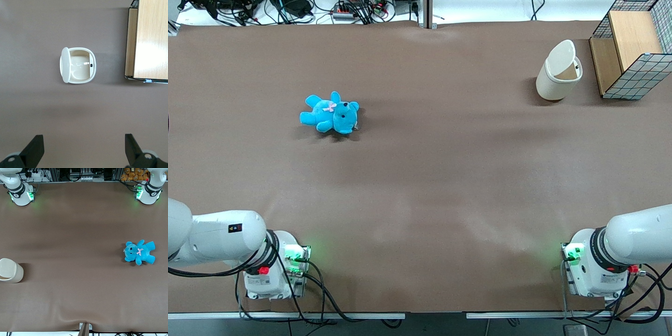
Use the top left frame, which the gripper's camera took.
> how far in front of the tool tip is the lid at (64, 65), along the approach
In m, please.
About 0.340 metres.
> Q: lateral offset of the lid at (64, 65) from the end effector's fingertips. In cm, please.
9.4 centimetres to the left.
